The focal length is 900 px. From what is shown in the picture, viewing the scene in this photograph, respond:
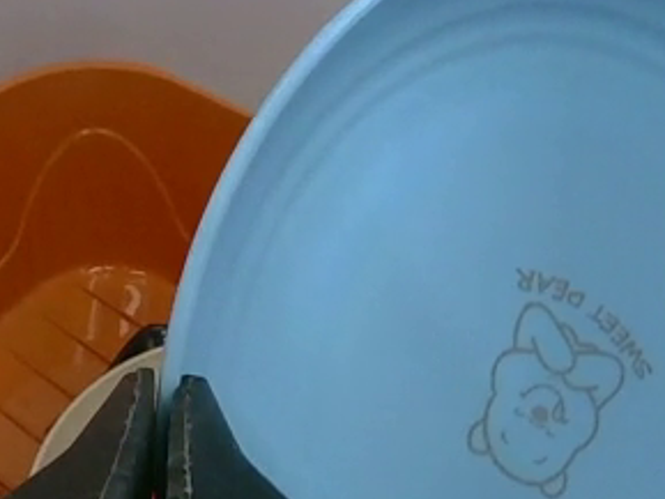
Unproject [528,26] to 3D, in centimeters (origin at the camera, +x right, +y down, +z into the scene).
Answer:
(3.5, -4.0, 17.1)

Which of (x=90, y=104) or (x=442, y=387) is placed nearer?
(x=442, y=387)

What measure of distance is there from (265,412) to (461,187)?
0.183 ft

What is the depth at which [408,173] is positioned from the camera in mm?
169

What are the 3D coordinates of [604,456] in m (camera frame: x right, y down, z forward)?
(0.053, 0.041, 0.184)

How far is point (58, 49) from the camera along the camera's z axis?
51.7 cm

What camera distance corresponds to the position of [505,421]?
0.582 feet

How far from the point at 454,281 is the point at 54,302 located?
40.8cm

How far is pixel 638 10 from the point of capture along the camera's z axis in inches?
6.96

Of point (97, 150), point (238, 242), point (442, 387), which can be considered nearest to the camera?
point (238, 242)

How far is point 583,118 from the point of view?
18.0 centimetres

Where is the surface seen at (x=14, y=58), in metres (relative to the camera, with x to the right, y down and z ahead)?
(-0.183, -0.111, 0.506)

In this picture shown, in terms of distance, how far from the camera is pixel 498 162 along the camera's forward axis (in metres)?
0.175

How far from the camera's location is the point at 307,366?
0.161 metres

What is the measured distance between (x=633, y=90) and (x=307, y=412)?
0.088 metres

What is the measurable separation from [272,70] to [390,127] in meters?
0.472

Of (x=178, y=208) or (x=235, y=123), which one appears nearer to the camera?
(x=235, y=123)

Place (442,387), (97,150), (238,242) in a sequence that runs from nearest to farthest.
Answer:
(238,242) → (442,387) → (97,150)

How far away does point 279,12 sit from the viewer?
59.3cm

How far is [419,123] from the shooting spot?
16.8 centimetres

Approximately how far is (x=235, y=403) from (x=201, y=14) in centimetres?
44.5

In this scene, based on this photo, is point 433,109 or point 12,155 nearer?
point 433,109

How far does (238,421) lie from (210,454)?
50 millimetres
